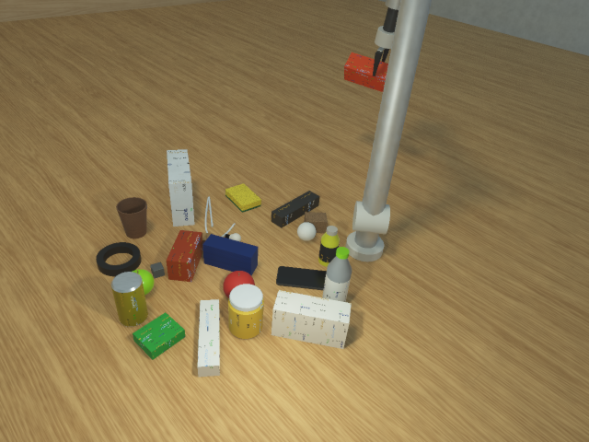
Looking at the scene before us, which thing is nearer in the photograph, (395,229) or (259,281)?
(259,281)

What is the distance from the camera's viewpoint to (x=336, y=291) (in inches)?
42.48

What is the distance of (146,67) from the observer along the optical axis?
245.0cm

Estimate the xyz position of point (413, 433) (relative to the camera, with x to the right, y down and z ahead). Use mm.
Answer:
(239, 426, 896)

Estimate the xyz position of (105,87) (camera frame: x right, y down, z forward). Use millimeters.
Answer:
(-928, -657, 2189)

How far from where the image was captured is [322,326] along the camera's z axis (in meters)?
1.012

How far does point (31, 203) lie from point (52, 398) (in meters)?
0.730

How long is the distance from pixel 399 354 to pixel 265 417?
0.351 metres

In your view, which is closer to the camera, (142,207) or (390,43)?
(142,207)

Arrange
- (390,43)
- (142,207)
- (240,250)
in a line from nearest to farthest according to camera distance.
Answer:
(240,250), (142,207), (390,43)

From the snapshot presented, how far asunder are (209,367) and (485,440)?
1.903ft

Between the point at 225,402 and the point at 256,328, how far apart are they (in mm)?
179

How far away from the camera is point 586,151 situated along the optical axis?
6.637 ft

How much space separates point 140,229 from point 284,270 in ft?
1.431

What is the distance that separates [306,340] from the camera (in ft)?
3.446

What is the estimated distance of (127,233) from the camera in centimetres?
129.3

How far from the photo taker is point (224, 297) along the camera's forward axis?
3.760 feet

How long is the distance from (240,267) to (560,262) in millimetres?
972

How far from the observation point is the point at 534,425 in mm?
929

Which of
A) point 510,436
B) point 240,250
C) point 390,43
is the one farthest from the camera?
point 390,43

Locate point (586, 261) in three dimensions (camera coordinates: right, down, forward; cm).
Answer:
(90.6, 12.4, 138.4)

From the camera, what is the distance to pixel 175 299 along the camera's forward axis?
44.42 inches
